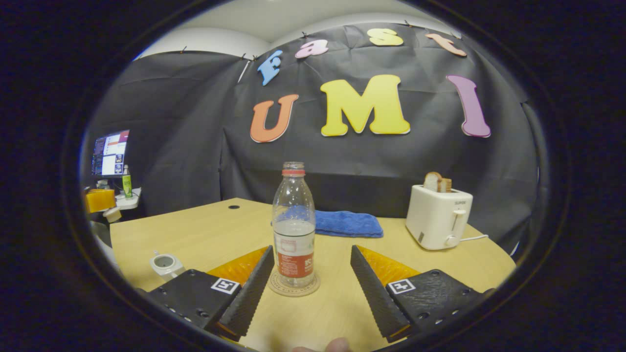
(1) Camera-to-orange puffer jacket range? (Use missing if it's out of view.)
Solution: missing
(2) Locate the red label and estimate the distance from the camera (inches). (Use missing if it's out of view.)
Solution: column 295, row 265, 7.6 inches
(3) Could you estimate how much farther pixel column 227, row 100 is from the camera than pixel column 369, row 104?
Solution: Around 13.9 inches deeper.
(4) Which object has the greater depth, the round brown coaster or pixel column 213, row 155? (Use missing if it's out of view.)
Solution: The more distant is pixel column 213, row 155.
(5) Tell me the distance from the camera to the light wooden table located at column 210, row 234. (Use missing if it's out of view.)
Solution: Roughly 14.4 inches.
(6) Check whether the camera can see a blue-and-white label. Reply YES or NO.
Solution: NO
